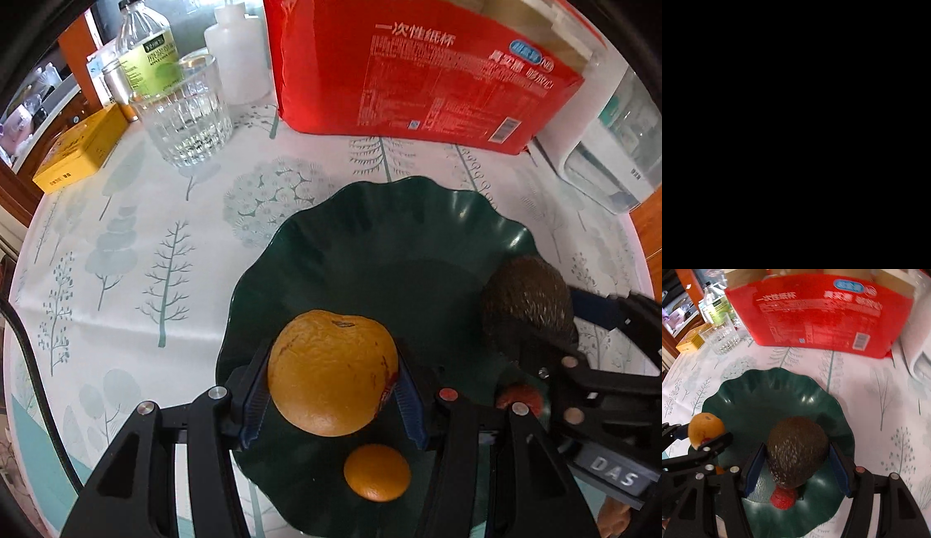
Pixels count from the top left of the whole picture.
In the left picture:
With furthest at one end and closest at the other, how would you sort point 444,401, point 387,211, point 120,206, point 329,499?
point 120,206 → point 387,211 → point 329,499 → point 444,401

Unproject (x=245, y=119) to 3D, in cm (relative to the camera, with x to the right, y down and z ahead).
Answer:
(-8.8, -16.8, 21.6)

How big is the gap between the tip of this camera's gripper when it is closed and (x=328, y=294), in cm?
3.1

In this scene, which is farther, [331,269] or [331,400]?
[331,269]

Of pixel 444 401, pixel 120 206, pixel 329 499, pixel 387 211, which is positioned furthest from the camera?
pixel 120 206

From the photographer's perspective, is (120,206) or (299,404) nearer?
(299,404)

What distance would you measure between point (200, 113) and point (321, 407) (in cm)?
23.0

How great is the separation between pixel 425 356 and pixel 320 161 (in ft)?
0.549

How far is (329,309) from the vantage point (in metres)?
0.145

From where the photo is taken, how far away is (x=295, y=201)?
0.179m

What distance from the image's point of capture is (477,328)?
0.466 ft

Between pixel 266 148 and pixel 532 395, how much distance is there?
277mm

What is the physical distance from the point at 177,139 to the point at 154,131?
0.081 ft

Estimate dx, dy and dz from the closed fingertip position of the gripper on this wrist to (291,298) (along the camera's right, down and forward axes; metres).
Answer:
(-0.021, -0.025, 0.009)

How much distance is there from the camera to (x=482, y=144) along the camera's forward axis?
0.204 metres

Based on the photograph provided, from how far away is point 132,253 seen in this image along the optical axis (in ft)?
0.531

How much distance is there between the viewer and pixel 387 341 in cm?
9.8

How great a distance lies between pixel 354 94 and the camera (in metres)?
0.156

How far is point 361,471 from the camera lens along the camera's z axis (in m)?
0.096

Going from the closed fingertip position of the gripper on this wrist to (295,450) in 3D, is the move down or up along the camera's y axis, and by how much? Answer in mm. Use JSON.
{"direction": "down", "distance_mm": 54}

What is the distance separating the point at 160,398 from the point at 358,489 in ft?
0.435

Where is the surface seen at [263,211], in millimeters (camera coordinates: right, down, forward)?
(-48, -50, 175)

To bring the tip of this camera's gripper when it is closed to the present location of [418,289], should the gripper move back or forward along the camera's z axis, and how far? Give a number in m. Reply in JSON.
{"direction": "forward", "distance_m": 0.019}

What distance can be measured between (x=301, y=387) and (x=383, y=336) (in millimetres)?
37

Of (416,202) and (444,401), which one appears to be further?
(416,202)

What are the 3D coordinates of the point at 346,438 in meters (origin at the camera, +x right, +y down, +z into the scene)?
(0.009, 0.087, 0.121)

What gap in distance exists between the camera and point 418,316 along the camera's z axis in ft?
0.475
